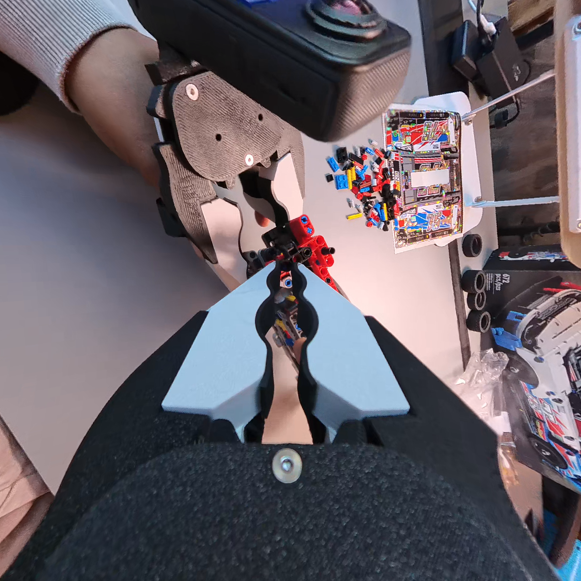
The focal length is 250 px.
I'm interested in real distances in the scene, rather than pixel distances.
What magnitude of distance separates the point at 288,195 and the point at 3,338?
0.760 feet

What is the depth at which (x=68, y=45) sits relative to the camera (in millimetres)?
120

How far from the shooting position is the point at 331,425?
73 mm

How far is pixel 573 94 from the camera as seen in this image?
0.834 ft

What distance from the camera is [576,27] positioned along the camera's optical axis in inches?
9.27

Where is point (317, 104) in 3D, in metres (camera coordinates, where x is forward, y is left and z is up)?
(0.075, -0.008, 0.055)

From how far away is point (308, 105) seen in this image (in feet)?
0.25

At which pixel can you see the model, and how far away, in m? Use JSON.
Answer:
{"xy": [313, 248], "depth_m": 0.168}

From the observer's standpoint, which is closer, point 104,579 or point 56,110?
point 104,579

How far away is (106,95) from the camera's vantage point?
130 mm

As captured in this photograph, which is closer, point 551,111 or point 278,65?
point 278,65

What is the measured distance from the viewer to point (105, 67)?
126 millimetres

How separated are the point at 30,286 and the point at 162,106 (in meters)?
0.17

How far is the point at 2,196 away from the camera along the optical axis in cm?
17.6

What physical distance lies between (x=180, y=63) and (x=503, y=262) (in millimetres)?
600

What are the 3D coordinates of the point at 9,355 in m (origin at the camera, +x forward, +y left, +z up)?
(0.185, 0.205, -0.048)

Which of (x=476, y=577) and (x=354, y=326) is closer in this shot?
(x=476, y=577)

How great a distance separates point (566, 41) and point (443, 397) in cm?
40.3
